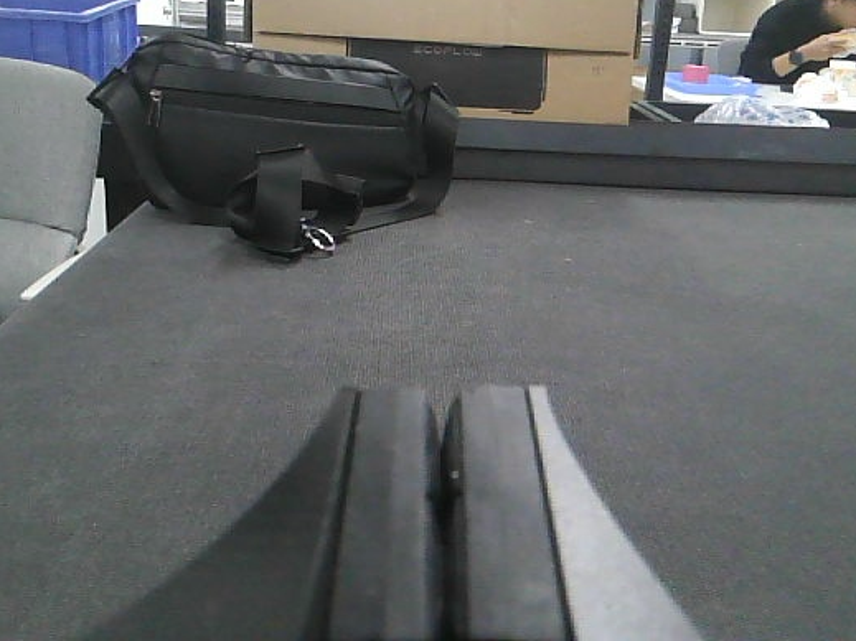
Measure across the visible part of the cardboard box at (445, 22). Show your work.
Real span ≈ 44.6 cm
Edge pixels: (252, 11), (638, 34)
Span in pixels = √((638 − 252)² + (34 − 11)²) = 387 px
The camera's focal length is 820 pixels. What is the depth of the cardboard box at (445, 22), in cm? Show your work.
Distance = focal length × real span / span in pixels = 820 × 44.6 / 387 = 94.5 cm
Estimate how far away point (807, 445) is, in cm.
44.0
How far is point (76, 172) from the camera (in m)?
1.164
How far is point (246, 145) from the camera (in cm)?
79.6
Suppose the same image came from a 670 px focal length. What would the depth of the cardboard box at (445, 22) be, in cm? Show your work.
Distance = focal length × real span / span in pixels = 670 × 44.6 / 387 = 77.2 cm
